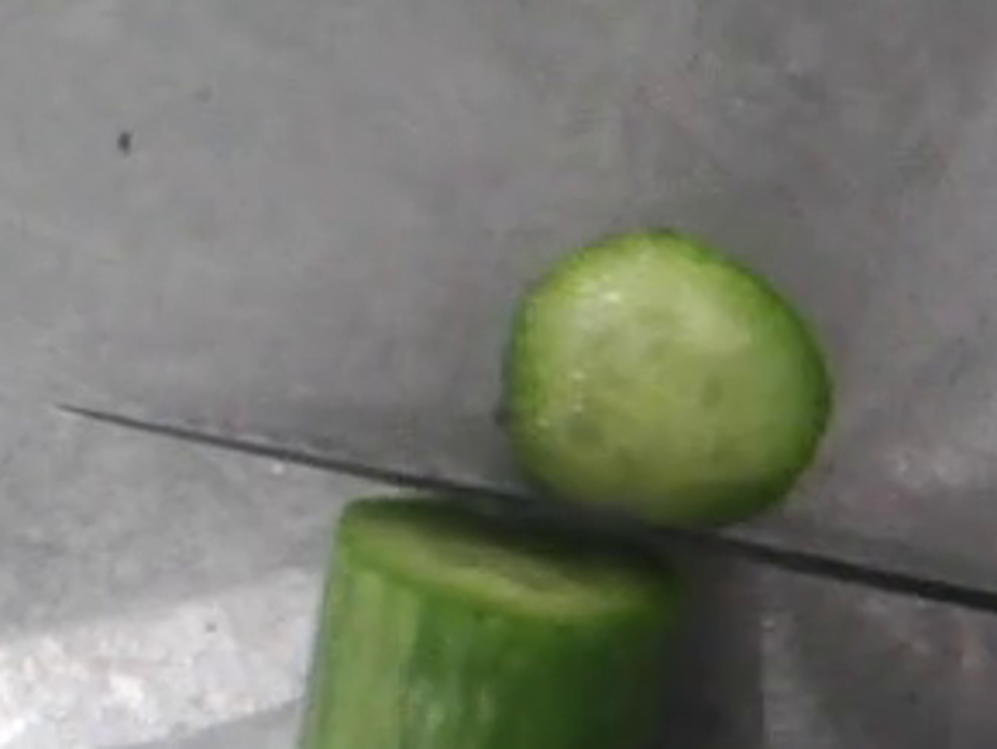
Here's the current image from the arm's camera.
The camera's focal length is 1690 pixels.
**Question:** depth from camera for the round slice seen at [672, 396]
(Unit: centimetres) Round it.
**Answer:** 12 centimetres or so.

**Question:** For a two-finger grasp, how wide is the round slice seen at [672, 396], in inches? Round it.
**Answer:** Somewhere near 1 inch.

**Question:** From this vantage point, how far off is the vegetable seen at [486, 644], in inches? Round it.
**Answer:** Around 4 inches.

